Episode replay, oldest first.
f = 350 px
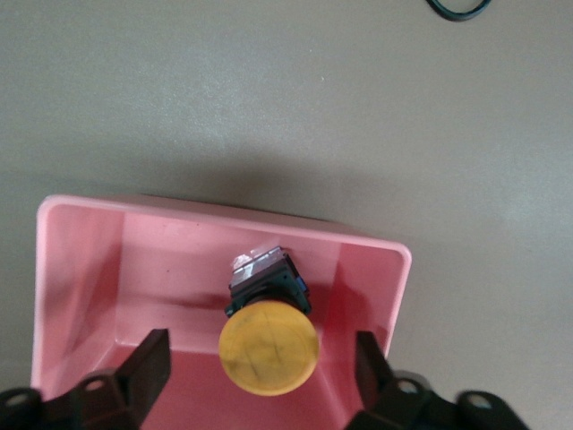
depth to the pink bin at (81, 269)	14.9cm
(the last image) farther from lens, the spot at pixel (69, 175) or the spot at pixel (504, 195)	the spot at pixel (504, 195)
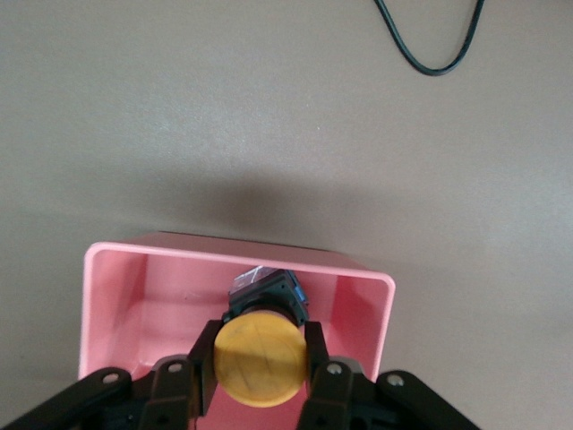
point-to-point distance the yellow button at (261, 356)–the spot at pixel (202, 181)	12.5cm
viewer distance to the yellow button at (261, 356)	13.6cm
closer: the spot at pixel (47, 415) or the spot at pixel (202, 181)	the spot at pixel (47, 415)
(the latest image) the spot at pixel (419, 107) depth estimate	23.3cm
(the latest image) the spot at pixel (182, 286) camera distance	22.9cm
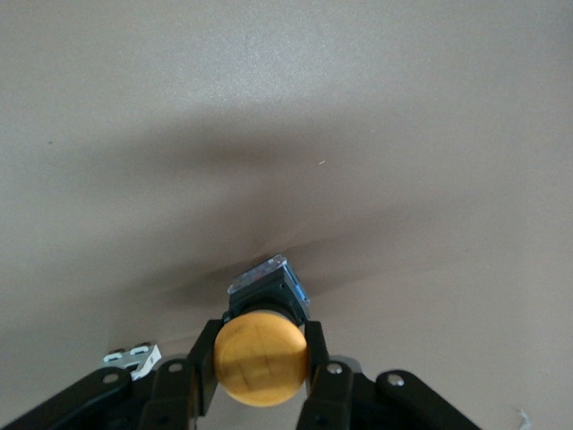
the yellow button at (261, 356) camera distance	13.3cm
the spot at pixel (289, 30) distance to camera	18.0cm
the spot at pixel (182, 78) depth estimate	18.2cm
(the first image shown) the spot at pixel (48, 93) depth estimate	17.9cm
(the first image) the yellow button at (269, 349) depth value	13.2cm
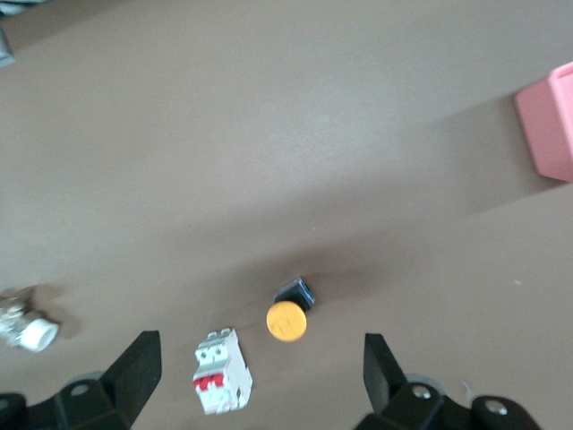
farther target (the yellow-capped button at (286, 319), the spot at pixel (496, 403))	the yellow-capped button at (286, 319)
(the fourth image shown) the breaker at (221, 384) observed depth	35.6cm
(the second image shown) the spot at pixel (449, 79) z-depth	23.4cm
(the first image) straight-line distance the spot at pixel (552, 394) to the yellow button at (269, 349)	26.0cm
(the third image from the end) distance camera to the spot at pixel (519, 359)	27.0cm
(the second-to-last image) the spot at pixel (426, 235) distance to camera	21.9cm
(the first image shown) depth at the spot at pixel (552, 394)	26.2cm
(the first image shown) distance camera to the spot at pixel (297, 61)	19.3cm
